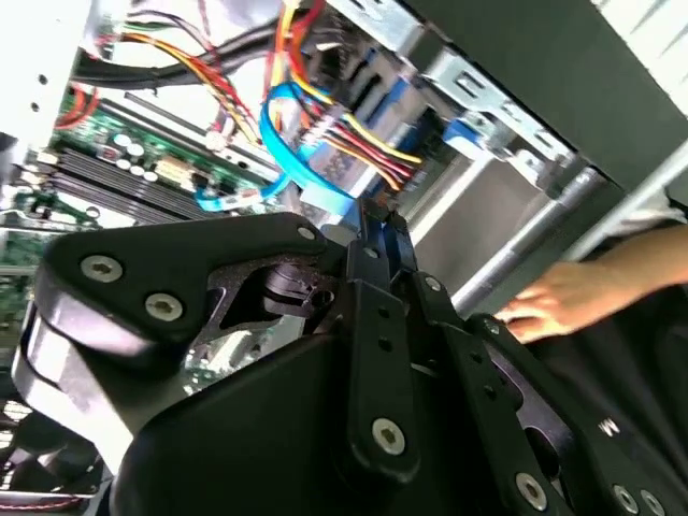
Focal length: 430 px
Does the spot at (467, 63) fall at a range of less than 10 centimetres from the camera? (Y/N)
N

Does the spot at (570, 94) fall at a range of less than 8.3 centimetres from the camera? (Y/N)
N

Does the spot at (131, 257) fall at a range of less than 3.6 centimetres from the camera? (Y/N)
N

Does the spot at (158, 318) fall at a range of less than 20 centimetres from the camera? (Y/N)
Y

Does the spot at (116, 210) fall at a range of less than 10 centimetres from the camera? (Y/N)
N

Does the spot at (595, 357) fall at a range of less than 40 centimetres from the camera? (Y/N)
N

